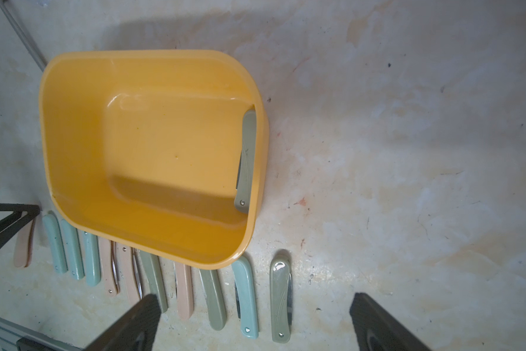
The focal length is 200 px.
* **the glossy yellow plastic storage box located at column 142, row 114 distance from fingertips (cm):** 24.0
